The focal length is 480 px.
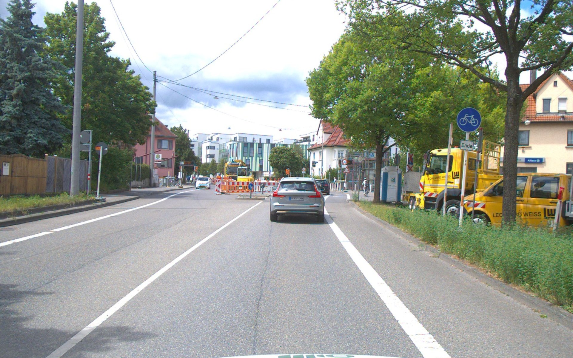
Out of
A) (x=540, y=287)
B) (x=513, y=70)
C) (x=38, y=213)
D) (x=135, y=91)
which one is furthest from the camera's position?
(x=135, y=91)

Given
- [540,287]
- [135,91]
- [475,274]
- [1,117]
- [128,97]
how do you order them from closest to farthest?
[540,287], [475,274], [1,117], [135,91], [128,97]

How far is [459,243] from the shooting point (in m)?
9.08

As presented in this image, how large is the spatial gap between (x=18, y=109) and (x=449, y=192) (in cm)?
2185

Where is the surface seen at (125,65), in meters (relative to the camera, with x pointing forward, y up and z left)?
(32.10, 7.03, 11.06)

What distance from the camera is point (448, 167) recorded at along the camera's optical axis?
14.8 metres

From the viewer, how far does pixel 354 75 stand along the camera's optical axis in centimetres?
2681

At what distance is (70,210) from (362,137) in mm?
17822

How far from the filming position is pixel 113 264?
8.27 m

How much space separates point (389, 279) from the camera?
730 centimetres

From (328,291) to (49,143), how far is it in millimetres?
24266

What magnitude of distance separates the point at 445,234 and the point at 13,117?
23.6 m

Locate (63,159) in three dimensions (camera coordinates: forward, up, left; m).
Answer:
(25.41, 0.84, 12.00)

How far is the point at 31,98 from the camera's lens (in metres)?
25.9

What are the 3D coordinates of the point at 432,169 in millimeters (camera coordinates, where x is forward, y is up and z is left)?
(18032, 243, -5297)

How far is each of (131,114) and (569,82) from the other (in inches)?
1542

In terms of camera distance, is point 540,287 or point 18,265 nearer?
point 540,287

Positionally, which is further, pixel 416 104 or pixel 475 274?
pixel 416 104

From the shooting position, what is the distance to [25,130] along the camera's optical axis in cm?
2531

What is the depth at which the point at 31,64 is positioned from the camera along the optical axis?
1048 inches

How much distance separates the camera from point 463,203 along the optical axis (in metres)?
14.9

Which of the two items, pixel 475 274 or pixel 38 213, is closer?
pixel 475 274

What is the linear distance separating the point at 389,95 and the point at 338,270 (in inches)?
753
